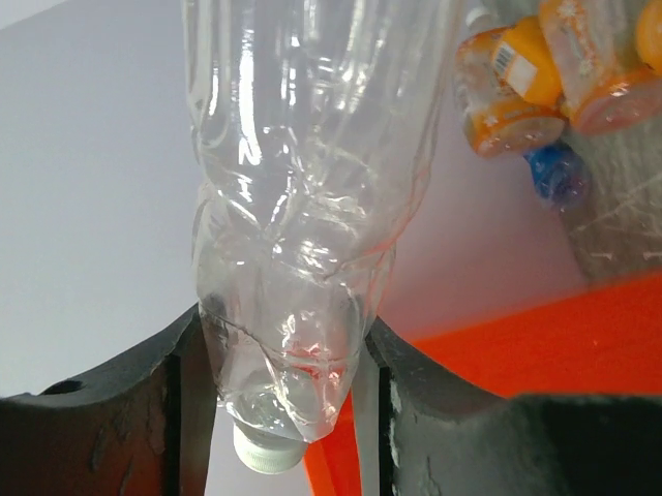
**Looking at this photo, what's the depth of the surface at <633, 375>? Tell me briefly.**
357 millimeters.

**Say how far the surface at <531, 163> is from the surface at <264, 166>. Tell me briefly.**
Just about 568 millimeters.

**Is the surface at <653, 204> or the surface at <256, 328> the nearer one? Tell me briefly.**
Going with the surface at <256, 328>.

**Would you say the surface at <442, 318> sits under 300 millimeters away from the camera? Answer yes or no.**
no

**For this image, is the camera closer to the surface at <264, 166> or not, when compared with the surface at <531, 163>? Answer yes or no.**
yes

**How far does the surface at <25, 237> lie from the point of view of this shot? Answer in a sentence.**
Its depth is about 697 millimeters.

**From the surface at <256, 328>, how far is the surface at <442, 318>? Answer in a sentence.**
The distance is about 601 millimeters.

